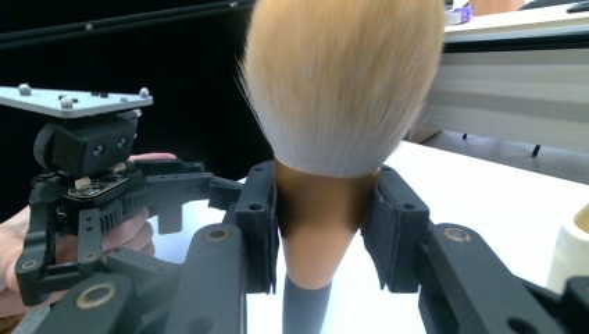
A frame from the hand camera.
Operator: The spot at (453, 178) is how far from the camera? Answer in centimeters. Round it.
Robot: 42 cm
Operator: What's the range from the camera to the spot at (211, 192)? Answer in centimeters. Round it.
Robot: 23 cm
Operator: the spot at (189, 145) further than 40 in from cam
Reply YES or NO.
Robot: YES
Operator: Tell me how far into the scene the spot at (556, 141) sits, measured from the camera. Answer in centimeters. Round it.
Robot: 122 cm
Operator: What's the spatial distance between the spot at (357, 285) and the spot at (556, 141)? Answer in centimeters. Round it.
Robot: 138 cm
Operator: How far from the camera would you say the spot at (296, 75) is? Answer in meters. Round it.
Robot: 0.07 m
